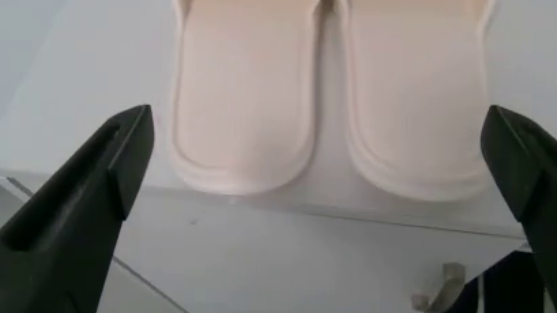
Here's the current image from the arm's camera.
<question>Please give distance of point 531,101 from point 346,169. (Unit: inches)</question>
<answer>4.6 inches</answer>
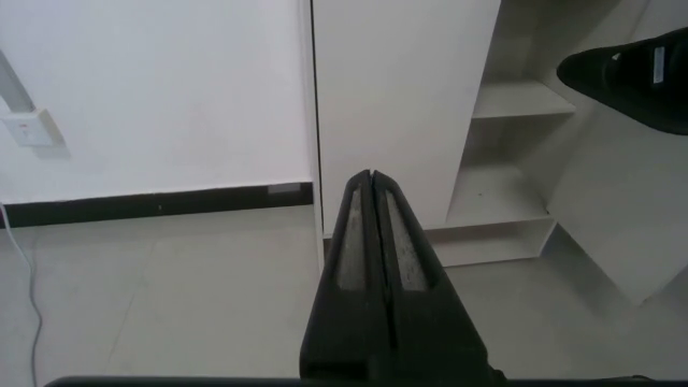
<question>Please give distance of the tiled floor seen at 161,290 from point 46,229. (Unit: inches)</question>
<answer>14.1 inches</answer>
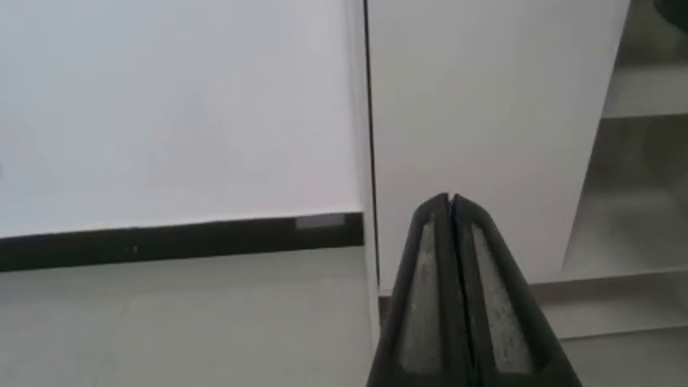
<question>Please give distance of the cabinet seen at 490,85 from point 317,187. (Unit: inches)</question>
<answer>15.9 inches</answer>
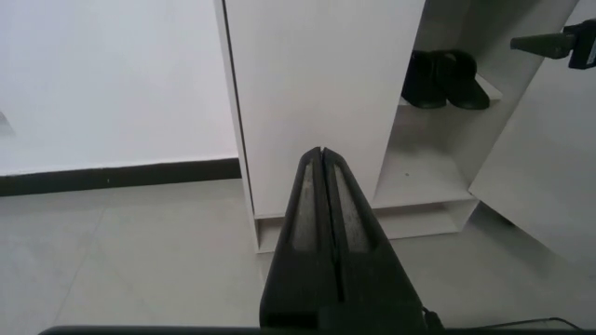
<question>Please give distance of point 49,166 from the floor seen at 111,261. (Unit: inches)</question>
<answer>11.5 inches</answer>
